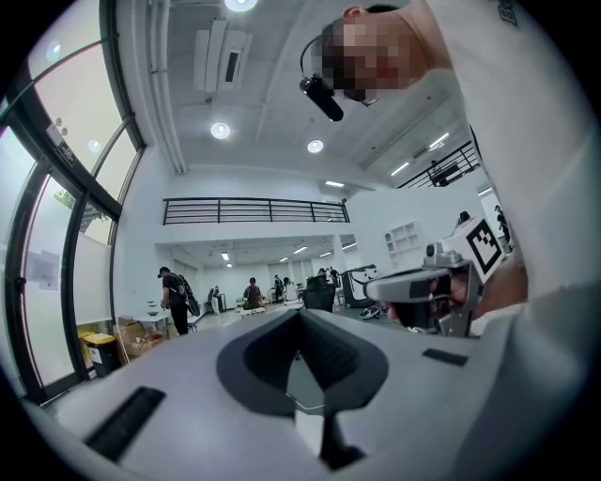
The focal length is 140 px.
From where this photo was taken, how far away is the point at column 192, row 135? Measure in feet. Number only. 10.6
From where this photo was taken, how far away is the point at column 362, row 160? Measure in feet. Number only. 20.3
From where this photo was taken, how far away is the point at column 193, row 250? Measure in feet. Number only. 15.2
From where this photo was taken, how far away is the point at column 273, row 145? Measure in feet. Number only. 15.3
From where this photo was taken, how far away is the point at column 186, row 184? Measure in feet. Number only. 11.0
